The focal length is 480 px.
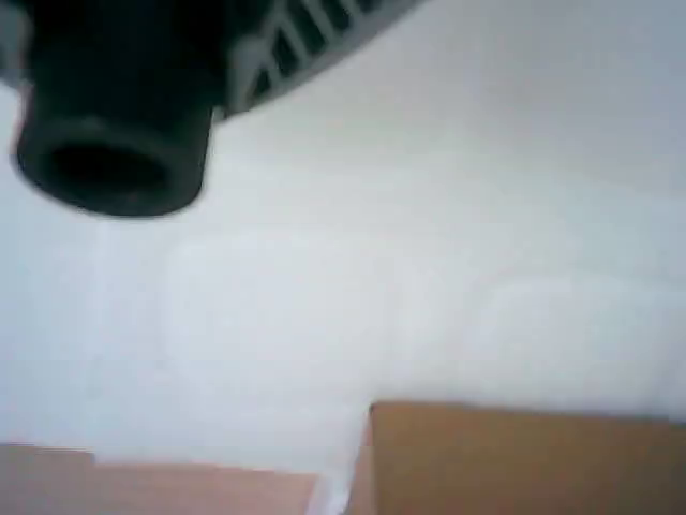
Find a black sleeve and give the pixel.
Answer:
[113, 133]

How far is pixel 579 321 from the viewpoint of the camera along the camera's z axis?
0.168 m
